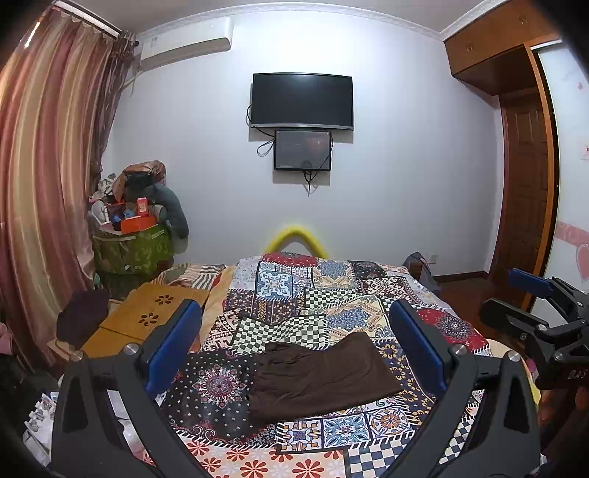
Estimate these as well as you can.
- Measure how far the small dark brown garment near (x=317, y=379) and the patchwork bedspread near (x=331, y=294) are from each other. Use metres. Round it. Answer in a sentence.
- The 3D distance between the small dark brown garment near (x=317, y=379) and the patchwork bedspread near (x=331, y=294) comes to 0.4 m.
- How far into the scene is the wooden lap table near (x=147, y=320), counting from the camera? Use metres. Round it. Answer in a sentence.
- From the viewpoint of this photo, the wooden lap table near (x=147, y=320) is 0.6 m away.
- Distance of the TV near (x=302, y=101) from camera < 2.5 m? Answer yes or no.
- Yes
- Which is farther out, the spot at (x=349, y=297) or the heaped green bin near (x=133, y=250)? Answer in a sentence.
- When the spot at (x=349, y=297) and the heaped green bin near (x=133, y=250) are compared by camera distance, the farther is the heaped green bin near (x=133, y=250).
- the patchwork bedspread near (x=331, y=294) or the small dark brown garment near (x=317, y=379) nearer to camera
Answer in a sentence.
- Of the patchwork bedspread near (x=331, y=294) and the small dark brown garment near (x=317, y=379), the shallower in depth is the small dark brown garment.
